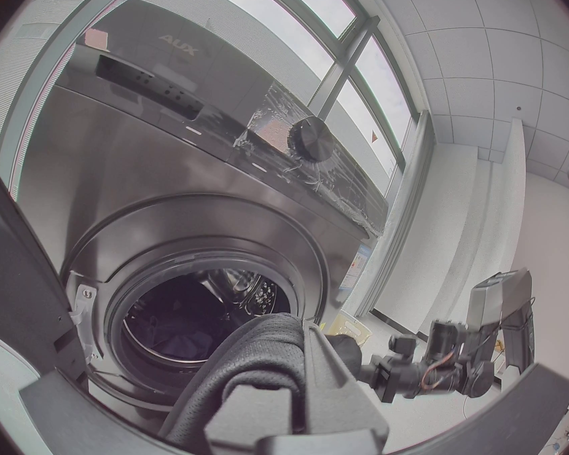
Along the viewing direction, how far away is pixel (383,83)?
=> 131.9cm
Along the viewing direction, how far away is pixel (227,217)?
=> 19.5cm
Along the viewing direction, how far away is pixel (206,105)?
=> 13.3cm
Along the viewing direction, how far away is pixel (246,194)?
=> 19.1cm
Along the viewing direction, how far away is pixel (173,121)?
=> 12.9cm
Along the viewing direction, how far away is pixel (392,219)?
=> 171.6cm
